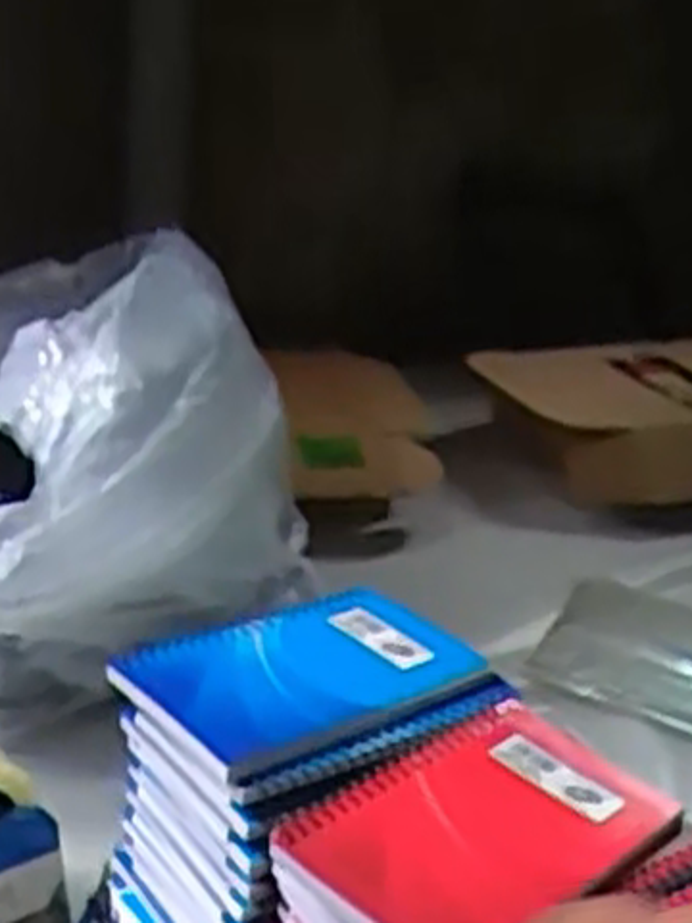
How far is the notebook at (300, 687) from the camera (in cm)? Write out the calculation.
Opposite edges: (107, 668), (490, 675)
Real size ≈ 15.1 cm
Apparent size = √((490 - 107)² + (675 - 668)²) = 383 px
Focal length ≈ 1400 px
Depth = focal length · real size / apparent size = 1400 · 15.1 / 383 = 55.2 cm
